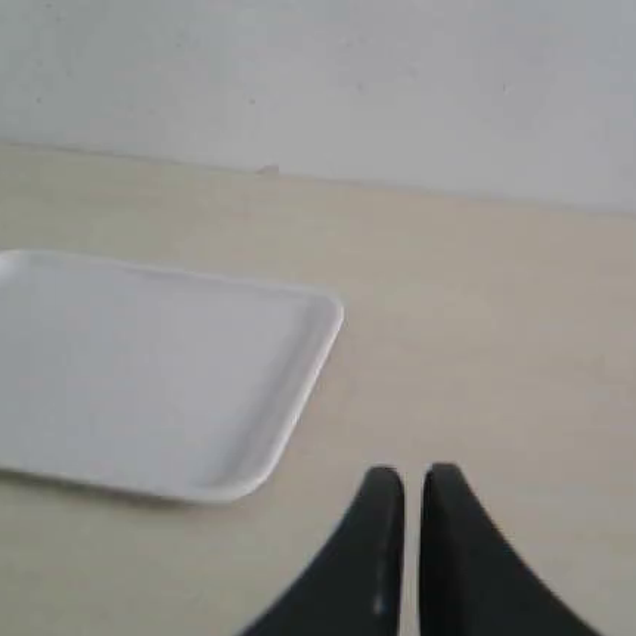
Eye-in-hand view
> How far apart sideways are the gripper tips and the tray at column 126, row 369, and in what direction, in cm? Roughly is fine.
left by 17 cm
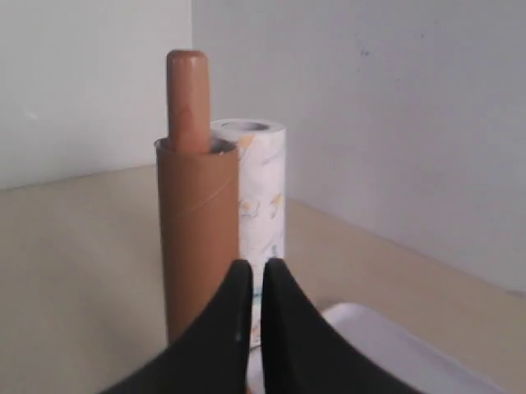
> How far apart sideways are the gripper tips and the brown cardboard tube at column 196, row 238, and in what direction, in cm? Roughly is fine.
left by 4 cm
